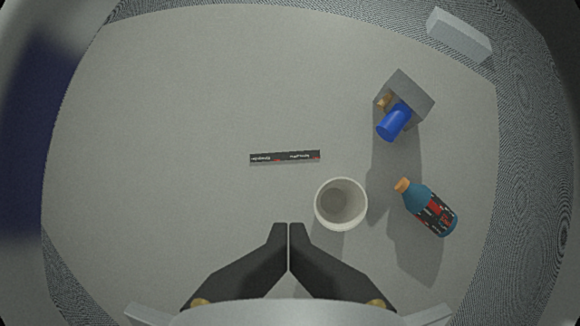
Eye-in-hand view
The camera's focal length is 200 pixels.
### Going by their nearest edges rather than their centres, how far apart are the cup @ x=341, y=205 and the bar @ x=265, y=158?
0.057 m.

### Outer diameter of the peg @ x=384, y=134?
0.041 m.

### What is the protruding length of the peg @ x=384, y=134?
0.065 m.

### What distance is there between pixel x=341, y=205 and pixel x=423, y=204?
0.159 m.

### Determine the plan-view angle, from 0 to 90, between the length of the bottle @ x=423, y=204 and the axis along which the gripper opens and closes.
38°.

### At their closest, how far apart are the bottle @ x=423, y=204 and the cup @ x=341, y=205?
0.085 m.

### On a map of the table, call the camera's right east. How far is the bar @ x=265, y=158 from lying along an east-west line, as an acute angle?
3°.

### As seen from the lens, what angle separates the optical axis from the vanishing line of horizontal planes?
81°.

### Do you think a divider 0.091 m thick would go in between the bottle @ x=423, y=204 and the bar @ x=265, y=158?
Yes.

